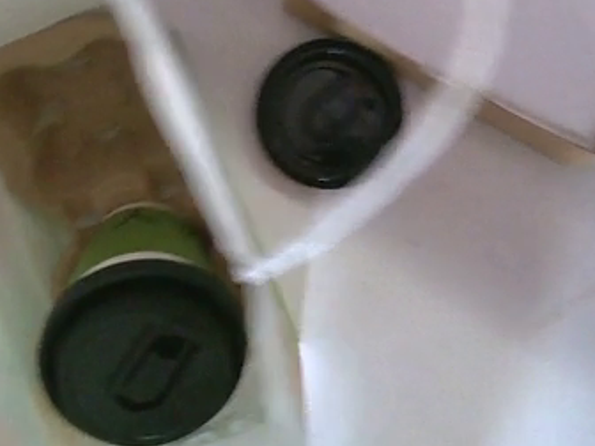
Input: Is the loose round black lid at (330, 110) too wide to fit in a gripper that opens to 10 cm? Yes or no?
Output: No.
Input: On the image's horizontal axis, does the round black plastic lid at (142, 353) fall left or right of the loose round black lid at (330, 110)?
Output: Left.
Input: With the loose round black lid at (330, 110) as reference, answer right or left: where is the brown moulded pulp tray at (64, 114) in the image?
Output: Left.
